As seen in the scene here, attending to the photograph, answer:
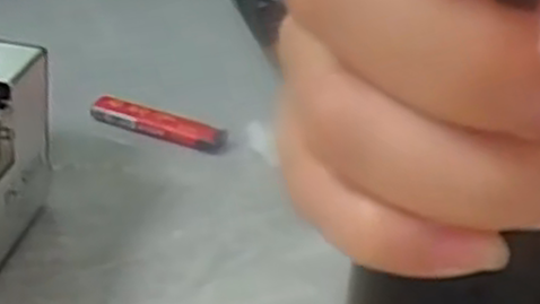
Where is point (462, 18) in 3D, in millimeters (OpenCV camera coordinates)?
(26, -18, 118)

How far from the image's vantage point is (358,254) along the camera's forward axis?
0.141m

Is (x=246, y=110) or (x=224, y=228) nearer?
(x=224, y=228)

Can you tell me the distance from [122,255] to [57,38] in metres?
0.256

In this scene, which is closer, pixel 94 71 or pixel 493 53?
pixel 493 53

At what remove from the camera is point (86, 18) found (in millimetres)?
633

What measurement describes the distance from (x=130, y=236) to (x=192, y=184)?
0.058m

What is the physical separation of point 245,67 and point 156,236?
21.1 centimetres

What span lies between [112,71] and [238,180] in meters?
0.156

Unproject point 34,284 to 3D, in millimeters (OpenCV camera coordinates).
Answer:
(-100, 56, 362)

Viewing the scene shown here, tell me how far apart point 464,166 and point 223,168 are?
342 millimetres

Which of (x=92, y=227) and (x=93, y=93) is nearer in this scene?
(x=92, y=227)

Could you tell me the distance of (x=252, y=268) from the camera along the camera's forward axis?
0.389m

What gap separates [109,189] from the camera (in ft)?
1.429

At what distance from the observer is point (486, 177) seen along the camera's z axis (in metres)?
0.127

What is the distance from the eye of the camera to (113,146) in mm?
495

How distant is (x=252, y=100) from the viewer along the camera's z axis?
0.536 m

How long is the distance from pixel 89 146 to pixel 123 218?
86 millimetres

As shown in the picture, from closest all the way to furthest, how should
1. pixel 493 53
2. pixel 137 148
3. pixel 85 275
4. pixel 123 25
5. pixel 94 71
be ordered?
pixel 493 53 < pixel 85 275 < pixel 137 148 < pixel 94 71 < pixel 123 25

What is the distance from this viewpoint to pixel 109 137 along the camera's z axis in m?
0.499

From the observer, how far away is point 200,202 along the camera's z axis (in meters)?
0.432

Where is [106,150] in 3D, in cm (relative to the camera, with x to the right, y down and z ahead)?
(-9.2, -0.1, 48.4)

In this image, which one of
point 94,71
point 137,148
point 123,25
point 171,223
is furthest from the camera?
point 123,25
